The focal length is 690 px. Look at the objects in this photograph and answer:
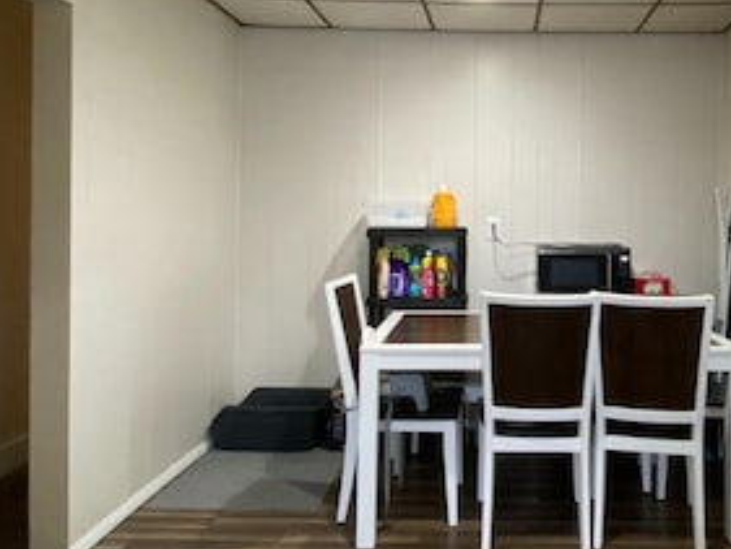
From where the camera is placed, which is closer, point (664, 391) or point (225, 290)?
point (664, 391)

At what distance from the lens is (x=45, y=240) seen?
283 cm

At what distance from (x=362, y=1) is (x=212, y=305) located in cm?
188

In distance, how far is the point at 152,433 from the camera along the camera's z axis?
3.51 metres

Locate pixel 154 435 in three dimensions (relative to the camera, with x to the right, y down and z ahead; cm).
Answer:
(-90, 72, 353)

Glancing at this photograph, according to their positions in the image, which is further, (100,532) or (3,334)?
(3,334)

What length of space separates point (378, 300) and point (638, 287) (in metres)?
1.52

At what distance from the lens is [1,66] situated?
378cm

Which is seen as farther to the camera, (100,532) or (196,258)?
(196,258)

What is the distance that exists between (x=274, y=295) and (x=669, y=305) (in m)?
2.63

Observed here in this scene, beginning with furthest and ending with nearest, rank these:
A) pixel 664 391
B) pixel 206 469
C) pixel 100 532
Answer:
1. pixel 206 469
2. pixel 100 532
3. pixel 664 391

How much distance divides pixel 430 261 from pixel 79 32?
7.06 ft

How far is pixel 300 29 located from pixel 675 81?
233 centimetres

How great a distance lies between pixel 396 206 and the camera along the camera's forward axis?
13.9 feet

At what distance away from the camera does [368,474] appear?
2.78 metres

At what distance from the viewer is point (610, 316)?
2.56m

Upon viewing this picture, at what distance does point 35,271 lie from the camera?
282cm

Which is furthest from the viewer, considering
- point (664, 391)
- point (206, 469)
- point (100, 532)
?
point (206, 469)

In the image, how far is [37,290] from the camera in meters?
2.83

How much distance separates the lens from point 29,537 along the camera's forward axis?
3.01 meters

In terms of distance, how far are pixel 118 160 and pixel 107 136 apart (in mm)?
122

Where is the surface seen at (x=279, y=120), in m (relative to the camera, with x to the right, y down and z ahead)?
(-0.47, -0.96, 4.39)

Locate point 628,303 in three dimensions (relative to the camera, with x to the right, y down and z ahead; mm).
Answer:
(1014, 108, 2503)
